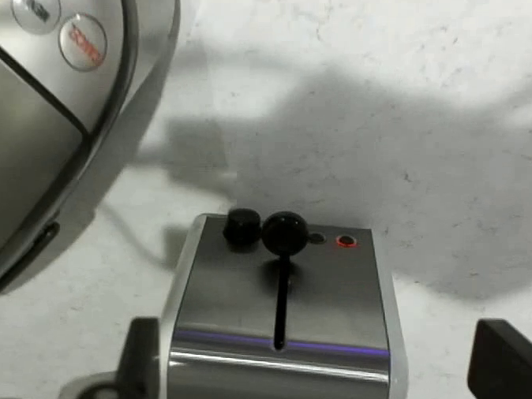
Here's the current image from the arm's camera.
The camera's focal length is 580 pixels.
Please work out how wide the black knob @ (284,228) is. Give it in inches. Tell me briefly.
About 1.2 inches, judging by the image.

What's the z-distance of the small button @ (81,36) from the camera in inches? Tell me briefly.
Roughly 9.9 inches.

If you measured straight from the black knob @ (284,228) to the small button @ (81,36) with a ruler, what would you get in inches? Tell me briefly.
About 7.5 inches apart.

